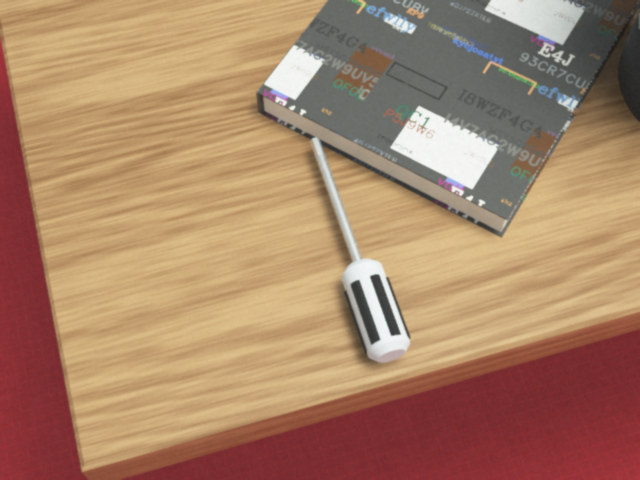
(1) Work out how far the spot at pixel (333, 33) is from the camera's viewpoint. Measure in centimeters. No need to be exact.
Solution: 50cm.
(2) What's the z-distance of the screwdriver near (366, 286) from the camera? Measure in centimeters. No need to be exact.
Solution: 43cm.
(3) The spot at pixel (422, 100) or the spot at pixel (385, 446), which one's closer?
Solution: The spot at pixel (422, 100).
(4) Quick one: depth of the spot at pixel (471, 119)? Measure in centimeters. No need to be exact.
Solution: 47cm.
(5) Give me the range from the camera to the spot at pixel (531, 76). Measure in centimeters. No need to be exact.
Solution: 48cm.
